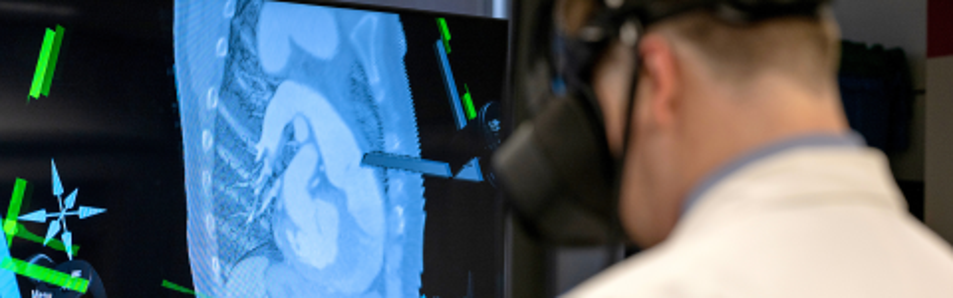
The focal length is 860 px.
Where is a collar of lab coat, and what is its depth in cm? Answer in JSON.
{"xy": [795, 185], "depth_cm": 58.9}
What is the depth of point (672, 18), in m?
0.681
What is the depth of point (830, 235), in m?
0.569
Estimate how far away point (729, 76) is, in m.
0.656
